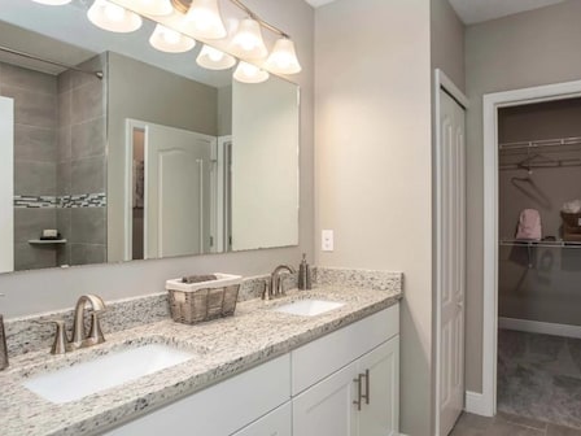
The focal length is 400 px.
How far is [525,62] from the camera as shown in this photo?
239 cm

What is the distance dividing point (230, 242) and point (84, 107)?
0.82 metres

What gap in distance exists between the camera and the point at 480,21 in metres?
2.54

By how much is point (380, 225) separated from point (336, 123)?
65 centimetres

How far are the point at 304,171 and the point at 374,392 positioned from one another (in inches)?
48.7

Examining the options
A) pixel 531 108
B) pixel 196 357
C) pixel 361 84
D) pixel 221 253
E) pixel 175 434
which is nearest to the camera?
pixel 175 434

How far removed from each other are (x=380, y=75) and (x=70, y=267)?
172 centimetres

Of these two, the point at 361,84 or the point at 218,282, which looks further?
the point at 361,84

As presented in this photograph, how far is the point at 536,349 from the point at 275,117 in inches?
132

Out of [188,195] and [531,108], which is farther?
[531,108]

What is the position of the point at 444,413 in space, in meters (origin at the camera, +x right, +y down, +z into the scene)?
(0.88, 1.11, 2.21)

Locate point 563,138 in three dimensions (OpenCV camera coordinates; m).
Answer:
(2.82, -0.83, 3.89)

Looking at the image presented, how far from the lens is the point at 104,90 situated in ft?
4.88

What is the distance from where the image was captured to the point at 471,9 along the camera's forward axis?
2406 mm

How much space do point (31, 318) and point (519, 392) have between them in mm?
2985

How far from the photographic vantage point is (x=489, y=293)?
2480 millimetres

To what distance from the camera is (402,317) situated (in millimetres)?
2107

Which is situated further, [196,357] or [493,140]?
[493,140]

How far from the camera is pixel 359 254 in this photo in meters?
2.25

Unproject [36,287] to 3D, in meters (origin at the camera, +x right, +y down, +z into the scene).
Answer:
(-0.76, 0.21, 1.30)

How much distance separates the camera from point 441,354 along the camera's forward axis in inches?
84.1

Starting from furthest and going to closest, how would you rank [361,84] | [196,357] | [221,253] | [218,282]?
[361,84] > [221,253] > [218,282] > [196,357]

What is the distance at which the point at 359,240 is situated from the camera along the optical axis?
2245mm
